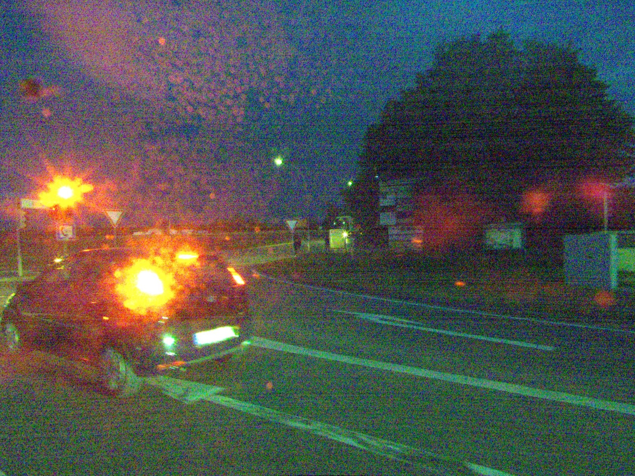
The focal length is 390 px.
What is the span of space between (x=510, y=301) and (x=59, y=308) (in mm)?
9224

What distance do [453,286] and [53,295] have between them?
36.4ft

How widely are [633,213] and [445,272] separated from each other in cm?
2204

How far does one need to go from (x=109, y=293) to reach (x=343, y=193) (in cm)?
2638

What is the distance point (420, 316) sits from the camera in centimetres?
830

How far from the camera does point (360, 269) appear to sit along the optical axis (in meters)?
20.1

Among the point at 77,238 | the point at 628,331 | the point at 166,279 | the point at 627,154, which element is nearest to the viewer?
the point at 166,279

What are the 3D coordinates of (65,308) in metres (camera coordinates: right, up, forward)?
(-2.88, -0.77, 4.52)

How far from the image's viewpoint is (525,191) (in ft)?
66.9

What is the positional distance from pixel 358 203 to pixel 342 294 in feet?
61.6

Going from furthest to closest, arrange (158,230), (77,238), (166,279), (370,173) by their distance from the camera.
(158,230)
(370,173)
(77,238)
(166,279)

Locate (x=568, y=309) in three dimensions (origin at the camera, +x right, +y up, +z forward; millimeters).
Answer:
(5485, -1494, 8334)

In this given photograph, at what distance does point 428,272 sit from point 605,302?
10178 mm

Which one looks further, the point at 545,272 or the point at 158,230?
the point at 158,230

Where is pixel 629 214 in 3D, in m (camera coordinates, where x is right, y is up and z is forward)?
(24.55, 1.82, 30.11)

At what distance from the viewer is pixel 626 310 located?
307 inches

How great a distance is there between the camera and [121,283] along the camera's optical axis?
4.08m

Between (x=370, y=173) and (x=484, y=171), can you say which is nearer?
(x=484, y=171)

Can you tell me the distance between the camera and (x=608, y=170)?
18.3 meters

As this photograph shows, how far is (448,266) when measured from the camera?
771 inches

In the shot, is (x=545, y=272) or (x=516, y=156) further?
(x=516, y=156)

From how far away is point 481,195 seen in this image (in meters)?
22.5

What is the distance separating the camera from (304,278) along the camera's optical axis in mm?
15795
